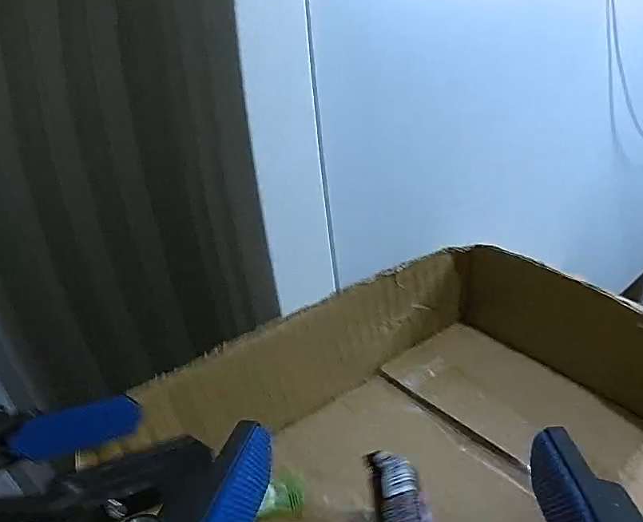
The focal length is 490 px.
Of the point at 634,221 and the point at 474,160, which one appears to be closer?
the point at 474,160

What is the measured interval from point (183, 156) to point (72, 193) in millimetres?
79

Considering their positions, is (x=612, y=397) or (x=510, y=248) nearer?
(x=612, y=397)

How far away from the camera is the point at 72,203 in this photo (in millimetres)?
297

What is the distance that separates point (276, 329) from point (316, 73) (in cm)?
12.6

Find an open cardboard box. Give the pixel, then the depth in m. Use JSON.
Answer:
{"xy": [562, 297], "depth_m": 0.254}

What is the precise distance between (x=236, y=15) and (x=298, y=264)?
0.12 metres

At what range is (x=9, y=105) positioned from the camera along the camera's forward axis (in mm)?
252

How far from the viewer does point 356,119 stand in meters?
0.25

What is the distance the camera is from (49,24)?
247 millimetres

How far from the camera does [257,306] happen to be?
0.907 feet

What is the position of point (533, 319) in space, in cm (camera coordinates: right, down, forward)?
(12.7, 3.4, 27.6)

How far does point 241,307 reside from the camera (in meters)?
0.30

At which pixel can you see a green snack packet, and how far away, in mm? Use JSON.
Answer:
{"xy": [287, 495], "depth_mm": 214}

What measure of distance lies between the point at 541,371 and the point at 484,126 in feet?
0.54

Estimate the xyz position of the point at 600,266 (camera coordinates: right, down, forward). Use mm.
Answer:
(317, 1, 500)

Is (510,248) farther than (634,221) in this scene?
No

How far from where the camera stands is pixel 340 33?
22.3 cm

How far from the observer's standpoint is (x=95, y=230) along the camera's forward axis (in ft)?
1.02
